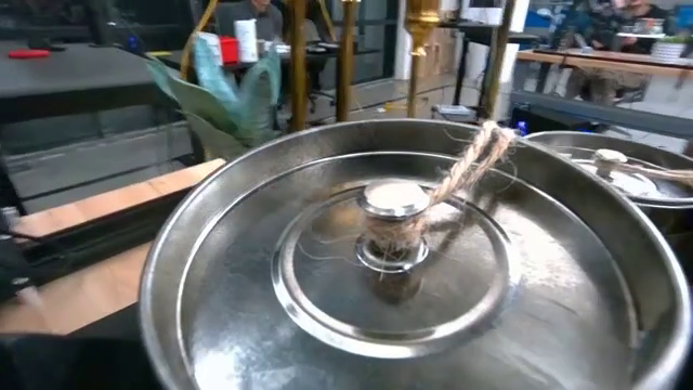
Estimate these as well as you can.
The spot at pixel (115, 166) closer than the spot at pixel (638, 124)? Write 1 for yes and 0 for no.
0
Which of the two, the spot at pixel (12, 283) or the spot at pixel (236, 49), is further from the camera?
The spot at pixel (236, 49), by depth.
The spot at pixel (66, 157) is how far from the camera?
Estimated at 263 cm.
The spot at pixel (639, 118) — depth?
Depth: 198 cm.
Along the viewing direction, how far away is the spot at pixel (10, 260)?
It's about 37 cm away.
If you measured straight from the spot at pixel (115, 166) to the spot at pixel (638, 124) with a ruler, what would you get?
My estimate is 340 cm.
